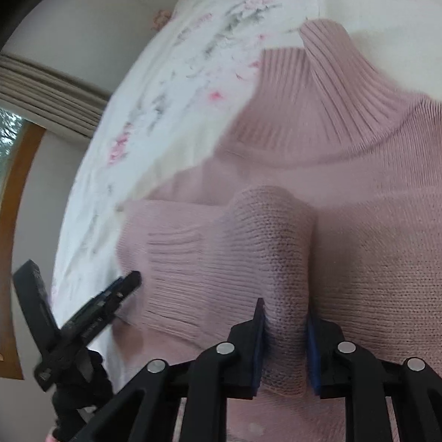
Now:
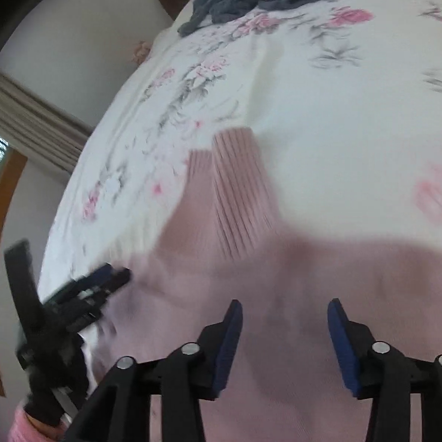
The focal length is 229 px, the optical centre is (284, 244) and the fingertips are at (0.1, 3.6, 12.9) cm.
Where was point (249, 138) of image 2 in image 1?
[342, 31]
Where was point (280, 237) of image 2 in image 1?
[417, 110]
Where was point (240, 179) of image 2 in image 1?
[344, 63]
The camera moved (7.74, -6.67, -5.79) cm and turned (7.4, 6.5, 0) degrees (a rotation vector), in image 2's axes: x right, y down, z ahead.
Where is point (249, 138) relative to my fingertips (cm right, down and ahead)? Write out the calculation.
Same point in image 1: (342, 31)
Lens distortion: too large to triangulate
Depth ≈ 23.3 cm
Right of the camera ≈ -3.9 cm
Down from the camera ≈ -11.8 cm
Offset = (right, down, depth) - fingertips = (-3.9, -11.8, 23.3) - (0.1, 3.6, 12.9) = (-4.0, -15.4, 10.4) cm
Between the fingers? no
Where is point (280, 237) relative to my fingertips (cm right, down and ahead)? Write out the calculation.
Same point in image 1: (417, 110)
Lens distortion: too large to triangulate
Depth ≈ 19.1 cm
Right of the camera = (x - centre x) * depth / focal length = (280 - 284) * 19.1 / 229 = -0.3 cm
Down from the camera = (y - centre y) * depth / focal length = (237 - 244) * 19.1 / 229 = -0.6 cm
Offset = (right, down, depth) - fingertips = (-0.3, -0.6, 19.1) - (0.1, 3.6, 12.9) = (-0.4, -4.2, 6.2) cm
Between the fingers? no
